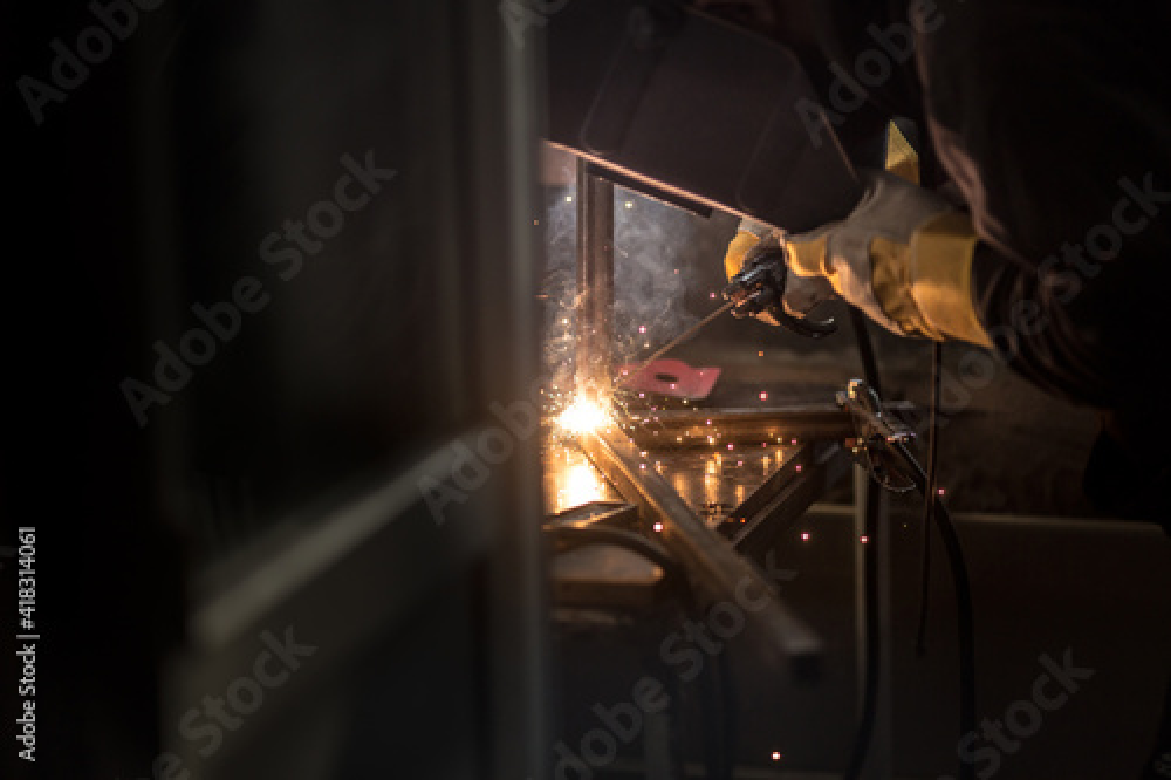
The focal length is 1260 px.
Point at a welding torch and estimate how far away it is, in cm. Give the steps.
Pixel: (750, 303)
Opposite edges: (614, 382), (788, 279)
Size in pixels = √((788 − 614)² + (382 − 279)²) = 202 px
Real size ≈ 26.3 cm
Distance from the camera = focal length × real size ÷ size in pixels = 1260 × 26.3 ÷ 202 = 164.0 cm
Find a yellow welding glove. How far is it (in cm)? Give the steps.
Pixel: (893, 263)
Opposite edges: (783, 237), (970, 282)
Size in pixels = √((970 − 783)² + (282 − 237)²) = 192 px
Real size ≈ 20.5 cm
Distance from the camera = focal length × real size ÷ size in pixels = 1260 × 20.5 ÷ 192 = 134.5 cm
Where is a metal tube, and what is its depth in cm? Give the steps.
Pixel: (706, 551)
Opposite edges: (591, 434), (818, 675)
Size in pixels = √((818 − 591)² + (675 − 434)²) = 331 px
Real size ≈ 30.7 cm
Distance from the camera = focal length × real size ÷ size in pixels = 1260 × 30.7 ÷ 331 = 116.9 cm
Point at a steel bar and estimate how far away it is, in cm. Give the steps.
Pixel: (745, 425)
Opposite edges: (628, 429), (912, 413)
Size in pixels = √((912 − 628)² + (429 − 413)²) = 284 px
Real size ≈ 40.2 cm
Distance from the camera = focal length × real size ÷ size in pixels = 1260 × 40.2 ÷ 284 = 178.4 cm
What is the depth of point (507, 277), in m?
0.89
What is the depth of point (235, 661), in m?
0.92
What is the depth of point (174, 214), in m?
0.91
